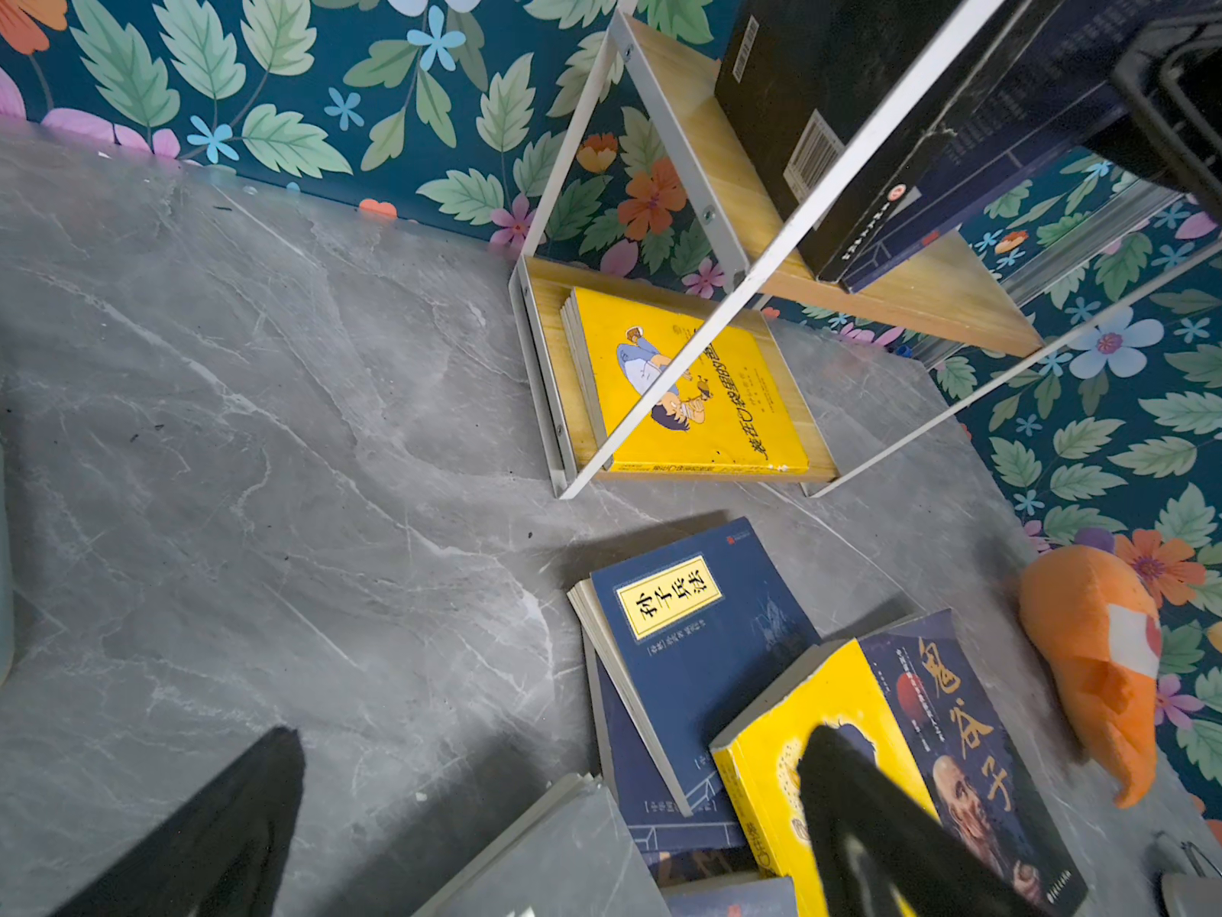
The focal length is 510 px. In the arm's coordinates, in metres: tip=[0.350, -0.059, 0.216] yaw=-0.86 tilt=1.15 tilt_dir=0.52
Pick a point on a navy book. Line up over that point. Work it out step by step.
Navy book: at (664, 832)
Spot straight below the gripper: (376, 833)
Gap right in the picture ≈ 0.143 m
Gap up in the picture ≈ 0.001 m
Picture right, in the arm's axes = (cos(yaw), sin(yaw)) = (cos(-0.86), sin(-0.86)) = (0.652, -0.758)
Picture up, in the arm's axes = (-sin(yaw), cos(yaw)) = (0.758, 0.652)
Move = gap right × picture right + gap up × picture up = 0.143 × (0.652, -0.758) + 0.001 × (0.758, 0.652) = (0.094, -0.108) m
Goal = tip + move = (0.350, -0.059) + (0.094, -0.108) = (0.444, -0.167) m
Length of the move = √(0.094² + (-0.108)²) = 0.143 m
Lined up already (within 0.02 m)? 0.143 ≥ 0.02, so no
